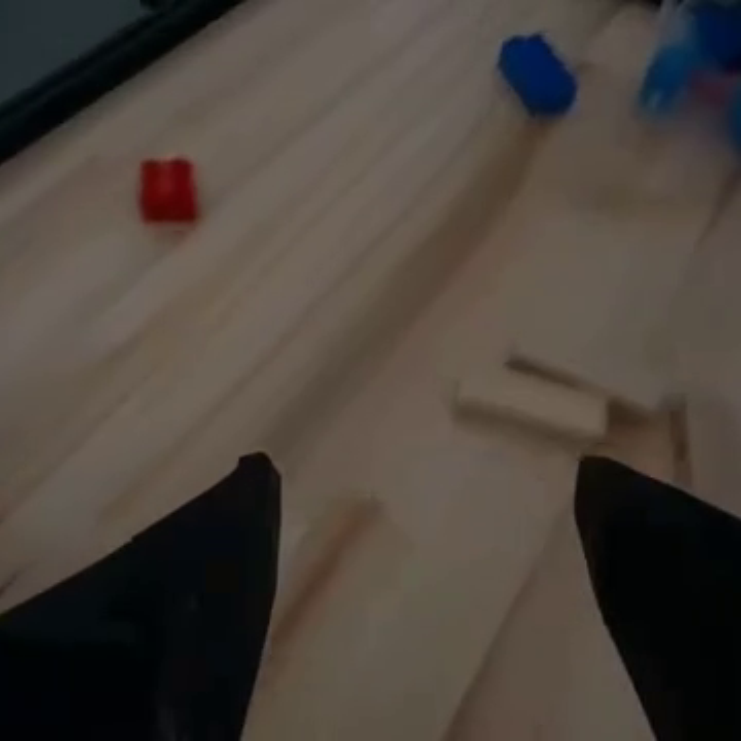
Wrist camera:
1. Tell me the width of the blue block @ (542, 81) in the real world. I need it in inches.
1.5 inches.
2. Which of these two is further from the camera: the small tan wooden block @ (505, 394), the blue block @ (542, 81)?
The blue block.
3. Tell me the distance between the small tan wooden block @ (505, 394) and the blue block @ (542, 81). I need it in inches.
10.3 inches.
